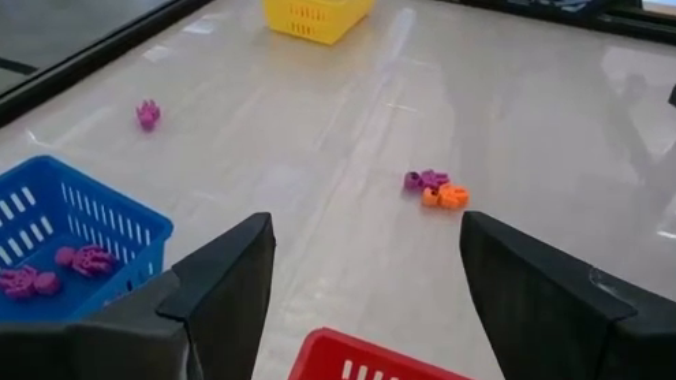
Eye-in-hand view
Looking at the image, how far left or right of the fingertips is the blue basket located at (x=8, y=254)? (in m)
Maybe 0.211 m to the left.

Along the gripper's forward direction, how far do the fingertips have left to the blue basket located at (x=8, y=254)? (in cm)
The blue basket located at (x=8, y=254): 14.2 cm.

